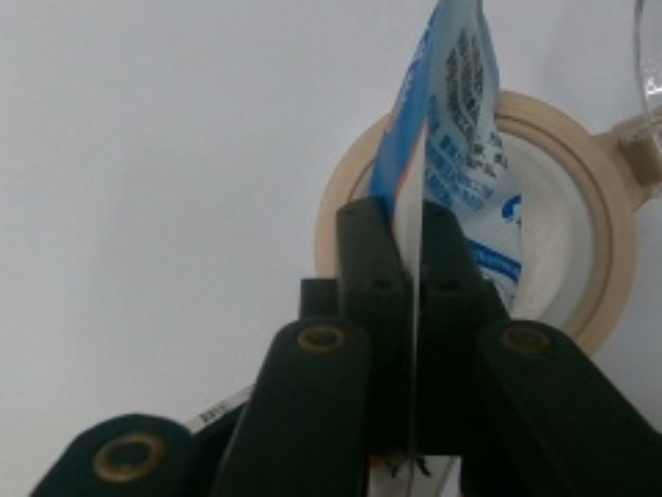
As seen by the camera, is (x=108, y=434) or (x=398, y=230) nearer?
(x=108, y=434)

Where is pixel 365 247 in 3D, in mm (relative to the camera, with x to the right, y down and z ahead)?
(6, 0, 100)

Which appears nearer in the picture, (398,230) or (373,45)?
(398,230)

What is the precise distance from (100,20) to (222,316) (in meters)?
0.132

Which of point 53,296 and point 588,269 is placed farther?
point 53,296

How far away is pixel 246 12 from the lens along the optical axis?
245 millimetres

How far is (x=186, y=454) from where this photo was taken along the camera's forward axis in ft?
0.202

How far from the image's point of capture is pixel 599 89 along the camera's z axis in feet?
0.776

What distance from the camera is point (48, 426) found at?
10.32 inches

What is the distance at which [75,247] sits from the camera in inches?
10.13

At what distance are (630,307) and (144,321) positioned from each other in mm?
201

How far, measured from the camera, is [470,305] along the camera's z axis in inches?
3.36

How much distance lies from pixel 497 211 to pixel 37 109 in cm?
20.8

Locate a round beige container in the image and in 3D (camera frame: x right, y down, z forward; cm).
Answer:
[572,225], at (6.0, -0.6, 14.6)

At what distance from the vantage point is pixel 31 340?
261mm

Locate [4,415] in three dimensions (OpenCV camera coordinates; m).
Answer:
(-0.143, 0.073, 0.264)

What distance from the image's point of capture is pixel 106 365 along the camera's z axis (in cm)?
25.8

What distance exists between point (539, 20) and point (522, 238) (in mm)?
129
